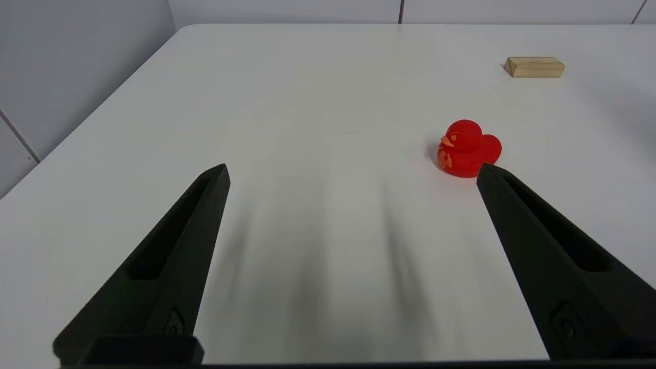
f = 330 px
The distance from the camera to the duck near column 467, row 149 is 254mm.
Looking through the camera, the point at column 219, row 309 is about 186mm away.
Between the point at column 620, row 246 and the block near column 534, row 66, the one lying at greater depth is the block near column 534, row 66.
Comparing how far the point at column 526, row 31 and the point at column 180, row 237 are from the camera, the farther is the point at column 526, row 31.
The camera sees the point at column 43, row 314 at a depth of 183mm.
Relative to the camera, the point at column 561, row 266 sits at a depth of 77mm.
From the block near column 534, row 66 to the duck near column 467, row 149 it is 240mm.
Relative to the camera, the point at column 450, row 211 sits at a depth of 241mm.
